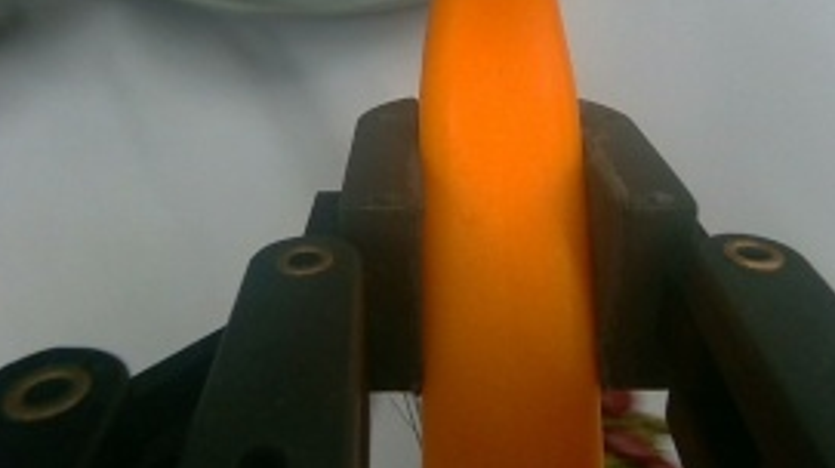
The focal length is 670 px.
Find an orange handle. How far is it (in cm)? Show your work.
Pixel: (509, 386)
Edge pixels: (423, 163), (580, 163)
Size in pixels = 580 - 423 = 157 px
Physical size ≈ 1.8 cm
Distance = focal length × physical size / size in pixels = 670 × 1.8 / 157 = 7.7 cm
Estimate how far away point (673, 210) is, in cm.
7.3
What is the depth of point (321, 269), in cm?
7.1
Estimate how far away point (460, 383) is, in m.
0.076
